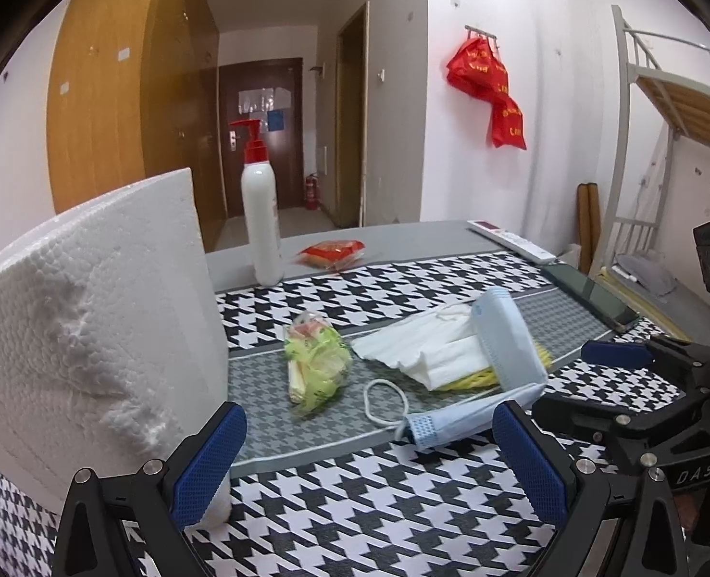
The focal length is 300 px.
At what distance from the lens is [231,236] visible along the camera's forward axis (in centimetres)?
289.3

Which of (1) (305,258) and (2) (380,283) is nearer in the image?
(2) (380,283)

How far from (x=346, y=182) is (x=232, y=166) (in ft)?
5.42

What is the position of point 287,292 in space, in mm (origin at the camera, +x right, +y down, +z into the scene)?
(-78, 4, 339)

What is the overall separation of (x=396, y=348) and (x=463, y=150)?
1387mm

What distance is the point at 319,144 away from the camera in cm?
319.6

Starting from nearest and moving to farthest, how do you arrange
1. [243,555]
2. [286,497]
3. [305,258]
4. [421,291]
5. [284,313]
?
[243,555], [286,497], [284,313], [421,291], [305,258]

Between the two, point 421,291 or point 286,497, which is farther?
point 421,291

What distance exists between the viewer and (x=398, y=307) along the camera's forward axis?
30.6 centimetres

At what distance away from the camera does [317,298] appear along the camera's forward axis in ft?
1.07

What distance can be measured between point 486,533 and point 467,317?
0.17m

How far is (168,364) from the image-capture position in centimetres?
10.7

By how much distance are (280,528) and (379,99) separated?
196.8 cm

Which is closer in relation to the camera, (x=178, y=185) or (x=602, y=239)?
(x=178, y=185)

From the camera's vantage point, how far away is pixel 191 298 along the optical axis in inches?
6.20

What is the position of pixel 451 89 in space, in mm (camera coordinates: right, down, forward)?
(433, -954, 1117)

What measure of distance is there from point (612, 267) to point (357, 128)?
7.537 feet

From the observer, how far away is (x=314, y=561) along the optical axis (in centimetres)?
10.1

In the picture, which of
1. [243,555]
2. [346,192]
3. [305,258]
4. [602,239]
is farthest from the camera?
[346,192]

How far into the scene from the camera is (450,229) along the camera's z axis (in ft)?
1.78

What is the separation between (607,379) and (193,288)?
35.1 centimetres

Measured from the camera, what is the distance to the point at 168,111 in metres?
1.22

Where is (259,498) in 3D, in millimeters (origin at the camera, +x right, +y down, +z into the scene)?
(-57, 119, 132)
